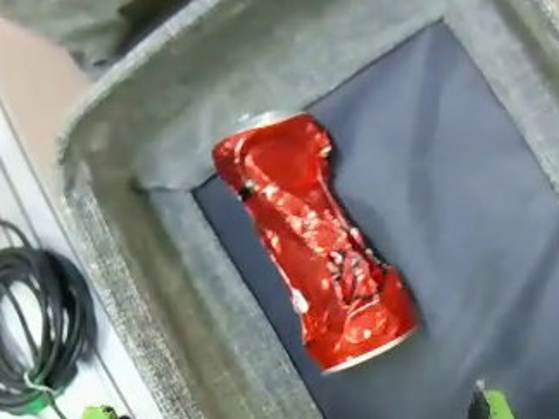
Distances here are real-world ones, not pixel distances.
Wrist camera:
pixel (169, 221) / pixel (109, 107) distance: 8.1cm.
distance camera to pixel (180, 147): 33.6cm.
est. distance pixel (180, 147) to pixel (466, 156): 15.0cm.
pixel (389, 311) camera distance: 27.1cm.
